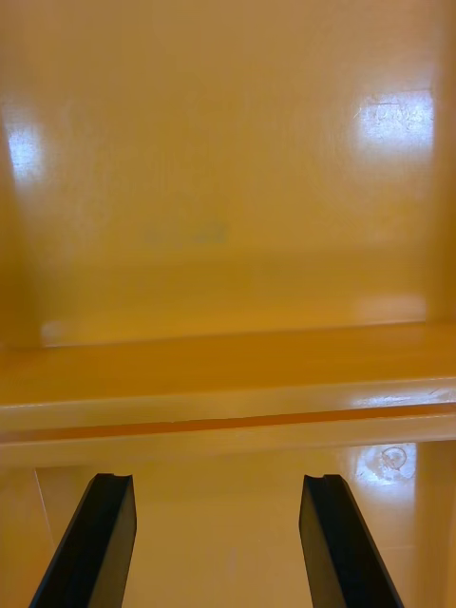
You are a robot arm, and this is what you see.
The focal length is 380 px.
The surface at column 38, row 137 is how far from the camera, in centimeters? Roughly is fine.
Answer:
21
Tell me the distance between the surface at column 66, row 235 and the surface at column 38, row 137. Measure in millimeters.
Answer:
55
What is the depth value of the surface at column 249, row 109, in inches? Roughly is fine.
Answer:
8
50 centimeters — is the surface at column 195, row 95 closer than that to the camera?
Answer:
Yep.
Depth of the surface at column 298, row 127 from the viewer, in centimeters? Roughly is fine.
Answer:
21
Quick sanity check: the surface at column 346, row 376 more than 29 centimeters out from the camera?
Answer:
Nope.
